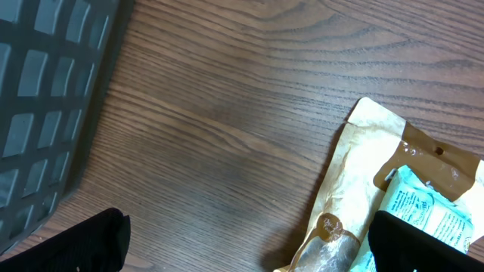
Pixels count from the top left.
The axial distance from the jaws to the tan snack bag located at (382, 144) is 110 millimetres.
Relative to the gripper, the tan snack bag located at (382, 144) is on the right.
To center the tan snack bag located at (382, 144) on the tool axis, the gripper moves 116 millimetres to the right and 23 millimetres down.
